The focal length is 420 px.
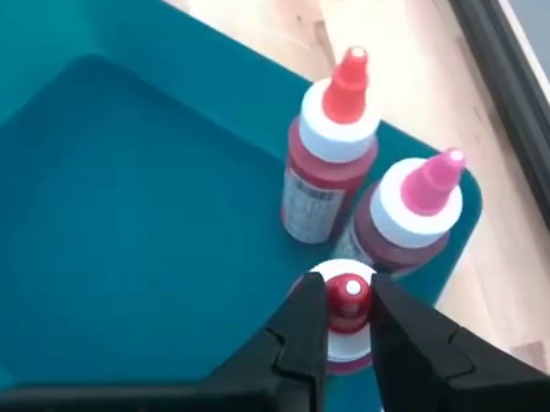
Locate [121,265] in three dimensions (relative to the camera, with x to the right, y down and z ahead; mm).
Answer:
(-78, 31, 221)

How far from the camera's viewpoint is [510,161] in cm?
24.7

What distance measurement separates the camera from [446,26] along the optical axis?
0.952ft

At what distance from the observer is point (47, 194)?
236 millimetres

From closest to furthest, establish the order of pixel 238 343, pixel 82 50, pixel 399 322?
1. pixel 399 322
2. pixel 238 343
3. pixel 82 50

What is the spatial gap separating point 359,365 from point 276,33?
0.764ft

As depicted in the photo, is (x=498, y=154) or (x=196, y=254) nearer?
(x=196, y=254)

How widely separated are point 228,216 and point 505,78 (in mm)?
190

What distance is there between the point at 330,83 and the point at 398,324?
0.083 metres

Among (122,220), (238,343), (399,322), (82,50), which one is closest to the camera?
(399,322)

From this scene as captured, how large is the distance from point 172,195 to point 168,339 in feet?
0.252

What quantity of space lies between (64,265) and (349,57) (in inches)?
6.95

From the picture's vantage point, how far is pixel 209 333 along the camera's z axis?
0.681ft

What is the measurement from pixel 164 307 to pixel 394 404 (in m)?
0.155

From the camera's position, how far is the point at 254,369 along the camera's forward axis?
6.1 cm

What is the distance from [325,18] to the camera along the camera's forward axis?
291mm

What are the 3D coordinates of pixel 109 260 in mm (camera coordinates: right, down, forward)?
(-84, 28, 222)

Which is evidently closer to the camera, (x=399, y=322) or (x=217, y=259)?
(x=399, y=322)

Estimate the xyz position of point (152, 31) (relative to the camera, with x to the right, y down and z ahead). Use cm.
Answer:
(-6.2, -8.9, 22.3)

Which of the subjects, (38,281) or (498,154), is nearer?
(38,281)

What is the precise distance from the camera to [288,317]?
7.9cm

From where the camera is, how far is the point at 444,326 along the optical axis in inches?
2.84

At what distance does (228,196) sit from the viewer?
0.236 metres
